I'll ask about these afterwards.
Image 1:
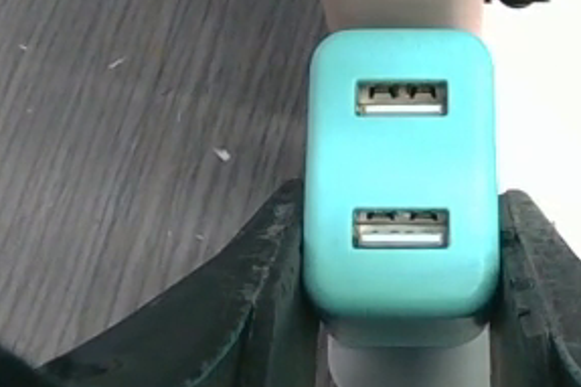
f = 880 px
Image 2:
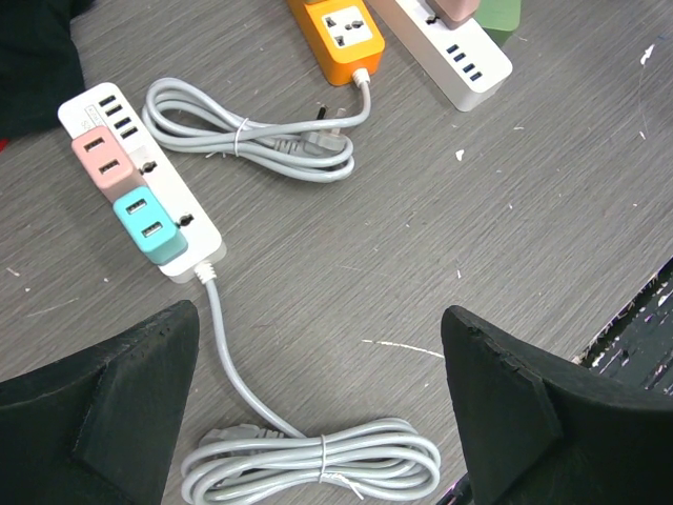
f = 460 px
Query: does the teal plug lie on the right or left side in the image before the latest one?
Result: Right.
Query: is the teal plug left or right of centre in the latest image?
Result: Left.
